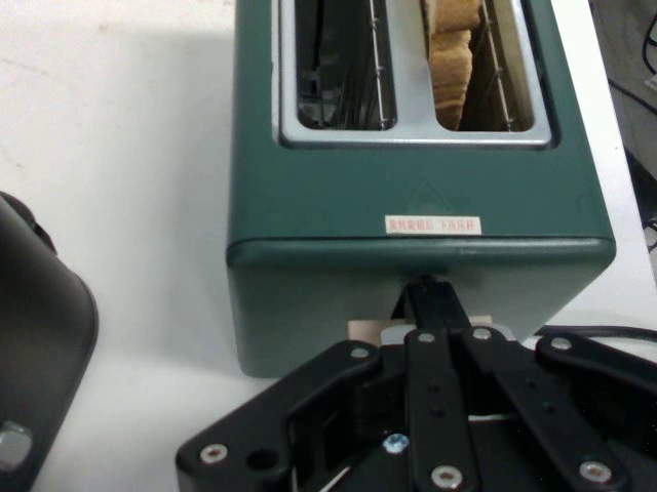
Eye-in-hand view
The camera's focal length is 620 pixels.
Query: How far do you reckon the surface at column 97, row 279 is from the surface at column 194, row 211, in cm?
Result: Around 6.7 cm
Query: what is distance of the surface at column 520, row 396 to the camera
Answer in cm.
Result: Around 11.7 cm
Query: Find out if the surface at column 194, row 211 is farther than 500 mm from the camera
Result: No
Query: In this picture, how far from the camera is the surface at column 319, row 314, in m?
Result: Around 0.231 m
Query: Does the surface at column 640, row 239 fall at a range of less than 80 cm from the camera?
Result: Yes
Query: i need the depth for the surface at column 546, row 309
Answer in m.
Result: Around 0.237 m
